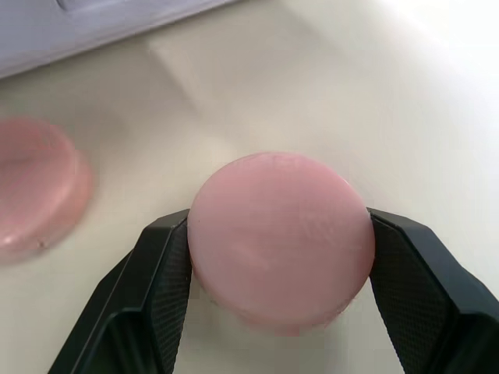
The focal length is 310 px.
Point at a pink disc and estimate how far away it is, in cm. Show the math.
Position in the image: (281, 233)
Edge pixels: (207, 181), (352, 299)
Size in pixels = sqrt((352 - 207)**2 + (299 - 181)**2) = 187 px
True size ~ 4.8 cm
Distance from the camera = focal length * true size / size in pixels = 310 * 4.8 / 187 = 8.0 cm
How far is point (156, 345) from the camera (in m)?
0.06
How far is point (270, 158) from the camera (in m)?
0.09
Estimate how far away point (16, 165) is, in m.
0.10
